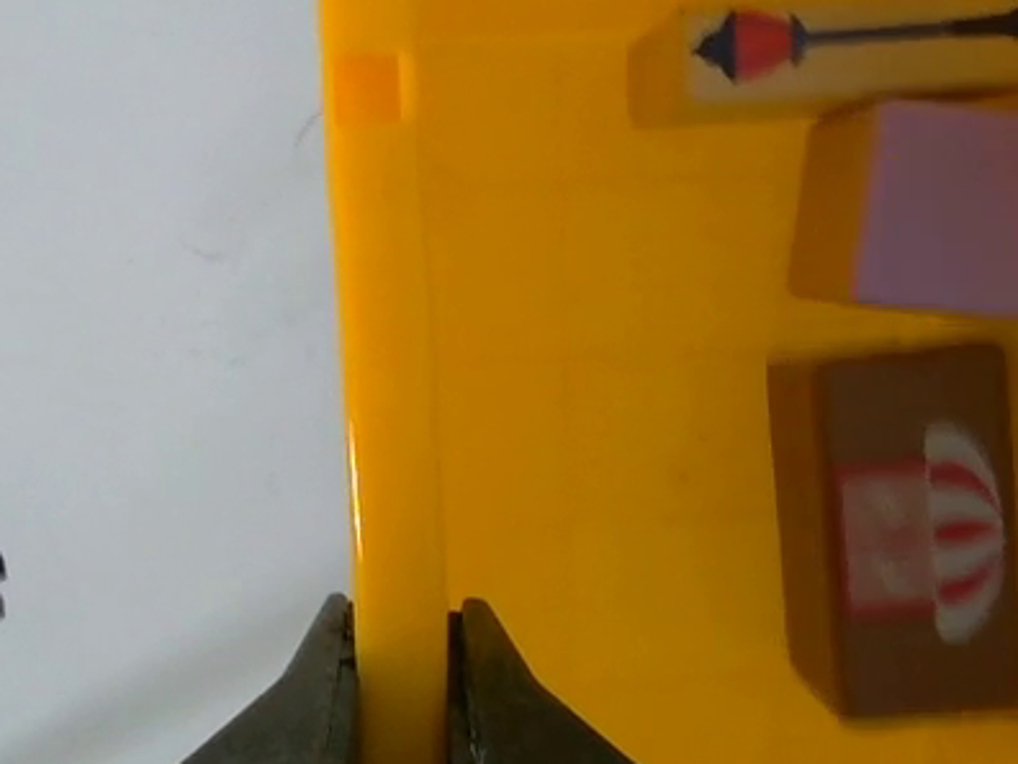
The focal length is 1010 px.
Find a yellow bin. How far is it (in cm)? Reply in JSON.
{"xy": [564, 294], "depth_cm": 20.2}
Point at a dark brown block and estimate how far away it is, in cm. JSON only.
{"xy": [888, 441], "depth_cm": 19.6}
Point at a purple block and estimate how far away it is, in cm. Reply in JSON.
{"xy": [952, 214], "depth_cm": 18.4}
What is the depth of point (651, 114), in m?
0.192
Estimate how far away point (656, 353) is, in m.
0.203
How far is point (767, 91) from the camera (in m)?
0.184
